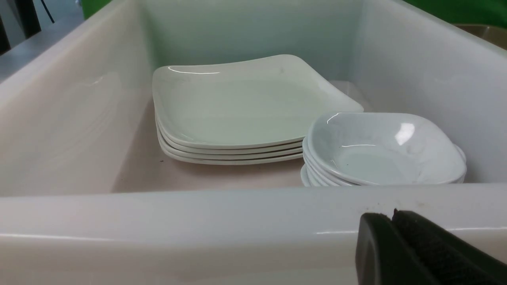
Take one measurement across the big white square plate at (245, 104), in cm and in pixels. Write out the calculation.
Physical span ≈ 23.4 cm
Edges: (157, 112), (344, 93)
Apparent span = sqrt((344 - 157)^2 + (112 - 93)^2) = 188 px
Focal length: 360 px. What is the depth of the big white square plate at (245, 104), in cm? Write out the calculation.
Distance = focal length * physical span / apparent span = 360 * 23.4 / 188 = 44.8 cm
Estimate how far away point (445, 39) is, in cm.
36.4
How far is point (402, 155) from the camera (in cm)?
33.6
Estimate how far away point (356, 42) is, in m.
0.573
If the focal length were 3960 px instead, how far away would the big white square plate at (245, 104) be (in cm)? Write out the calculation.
Distance = focal length * physical span / apparent span = 3960 * 23.4 / 188 = 492.9 cm
